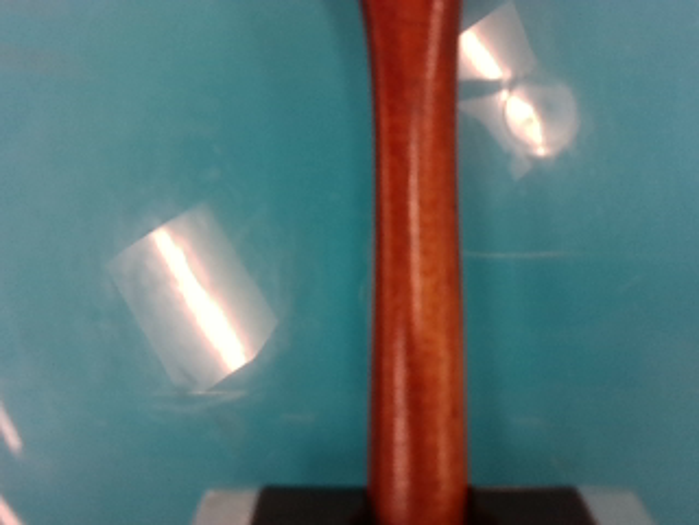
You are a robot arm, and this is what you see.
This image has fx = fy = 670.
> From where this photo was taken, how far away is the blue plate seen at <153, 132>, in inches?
3.2 in from the camera.
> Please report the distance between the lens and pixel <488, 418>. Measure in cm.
It's about 7.9 cm away.
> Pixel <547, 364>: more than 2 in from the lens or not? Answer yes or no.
Yes.
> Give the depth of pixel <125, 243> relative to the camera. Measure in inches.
I'd say 3.2 in.
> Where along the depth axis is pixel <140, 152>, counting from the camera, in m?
Approximately 0.082 m.
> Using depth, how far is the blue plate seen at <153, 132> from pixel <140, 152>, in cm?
roughly 0.3 cm
